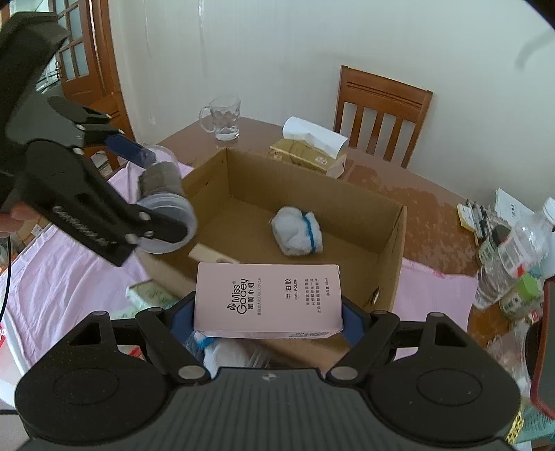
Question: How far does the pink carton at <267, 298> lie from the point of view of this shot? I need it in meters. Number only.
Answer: 0.12

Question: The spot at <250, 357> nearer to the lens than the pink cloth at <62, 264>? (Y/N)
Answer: Y.

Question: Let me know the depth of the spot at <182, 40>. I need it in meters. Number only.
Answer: 1.11

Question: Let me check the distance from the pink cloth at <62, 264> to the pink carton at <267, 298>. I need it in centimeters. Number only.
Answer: 43

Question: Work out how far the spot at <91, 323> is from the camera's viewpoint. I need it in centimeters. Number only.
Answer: 7

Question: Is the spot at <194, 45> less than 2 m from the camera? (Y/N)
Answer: Y.

